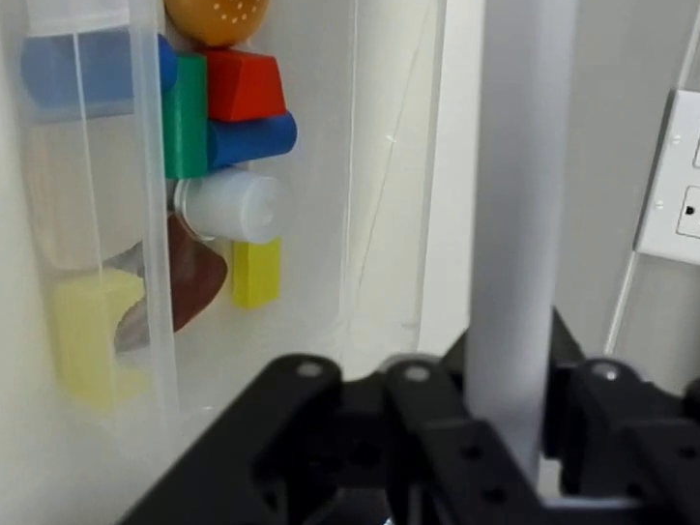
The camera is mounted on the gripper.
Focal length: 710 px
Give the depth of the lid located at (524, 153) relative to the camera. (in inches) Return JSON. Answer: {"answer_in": 4.4}
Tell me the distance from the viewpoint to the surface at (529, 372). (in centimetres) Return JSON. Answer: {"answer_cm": 12.3}
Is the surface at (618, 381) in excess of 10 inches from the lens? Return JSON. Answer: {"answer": false}
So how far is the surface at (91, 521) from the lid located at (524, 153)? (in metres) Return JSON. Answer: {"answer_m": 0.387}
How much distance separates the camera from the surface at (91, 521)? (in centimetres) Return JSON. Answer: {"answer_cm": 41.4}
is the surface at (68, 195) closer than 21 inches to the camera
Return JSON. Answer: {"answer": true}
